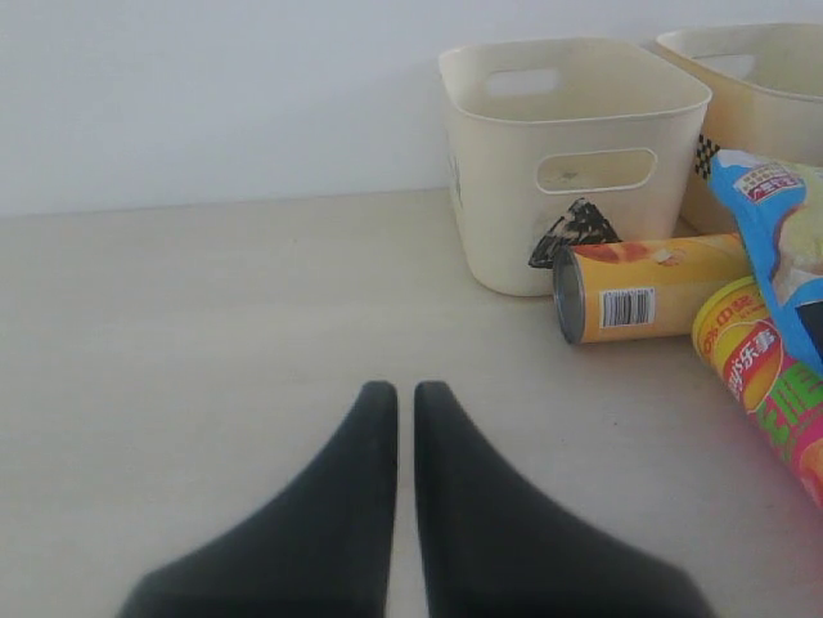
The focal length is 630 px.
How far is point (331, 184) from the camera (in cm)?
68.7
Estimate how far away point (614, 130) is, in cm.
41.0
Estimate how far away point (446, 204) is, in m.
0.664
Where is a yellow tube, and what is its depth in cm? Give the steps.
Pixel: (656, 291)
Edge pixels: (554, 297), (728, 282)
Apparent size = √((728 - 554)² + (297 - 282)²) = 175 px
True size ≈ 11.3 cm
Depth = focal length × true size / apparent size = 630 × 11.3 / 175 = 40.7 cm
